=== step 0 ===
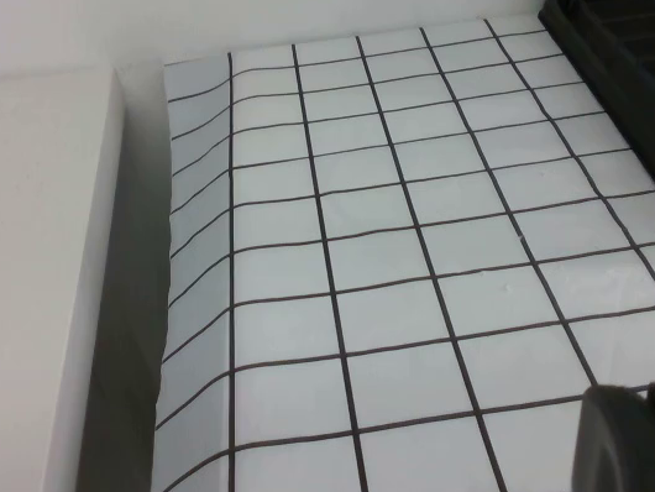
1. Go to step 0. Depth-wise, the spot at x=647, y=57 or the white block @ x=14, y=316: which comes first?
the white block @ x=14, y=316
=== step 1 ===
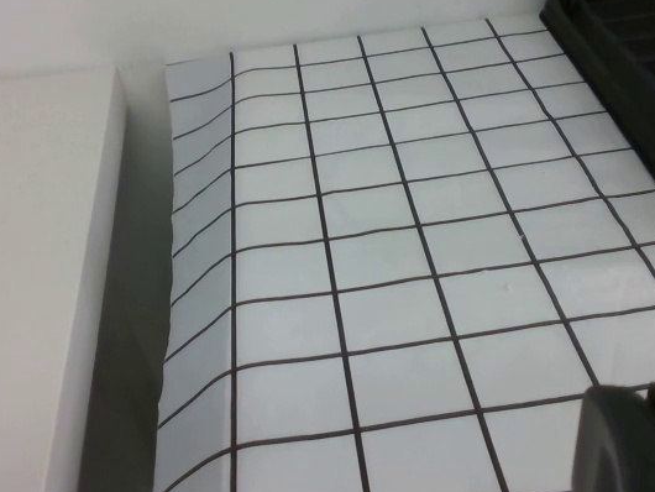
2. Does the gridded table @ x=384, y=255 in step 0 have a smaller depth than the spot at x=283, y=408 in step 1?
no
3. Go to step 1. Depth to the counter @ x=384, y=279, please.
~474 mm
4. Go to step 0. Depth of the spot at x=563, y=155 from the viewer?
~562 mm
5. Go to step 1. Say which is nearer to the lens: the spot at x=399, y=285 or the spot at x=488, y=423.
the spot at x=488, y=423
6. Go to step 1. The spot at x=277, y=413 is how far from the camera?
~401 mm
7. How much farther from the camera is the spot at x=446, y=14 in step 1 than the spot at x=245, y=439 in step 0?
345 mm
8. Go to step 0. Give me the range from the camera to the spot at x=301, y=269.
~486 mm
